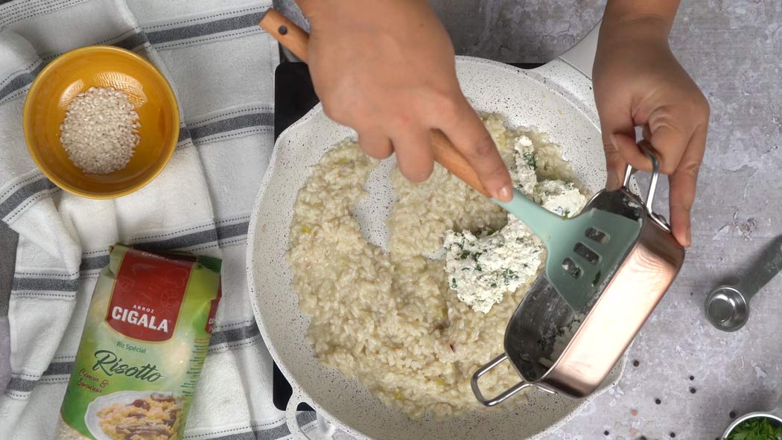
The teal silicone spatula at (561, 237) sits 582 millimeters from the camera.
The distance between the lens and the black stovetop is 740 millimeters.
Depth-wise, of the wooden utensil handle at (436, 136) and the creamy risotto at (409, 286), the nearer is the wooden utensil handle.
